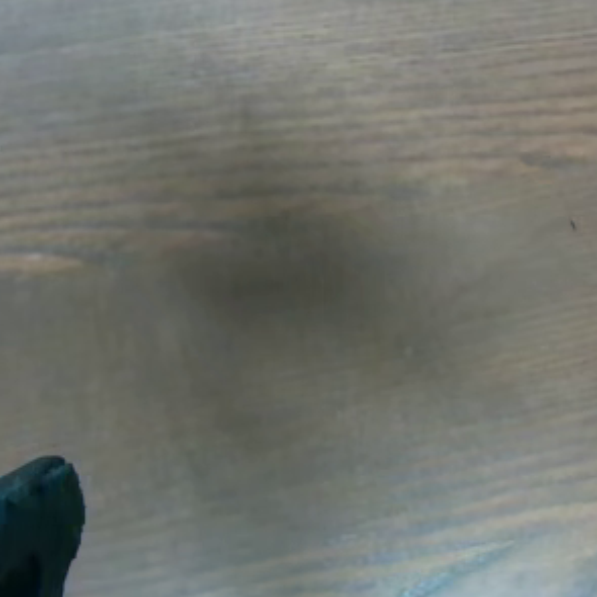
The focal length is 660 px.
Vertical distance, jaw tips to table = 21.7 centimetres.
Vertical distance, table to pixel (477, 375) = 0.0 centimetres.
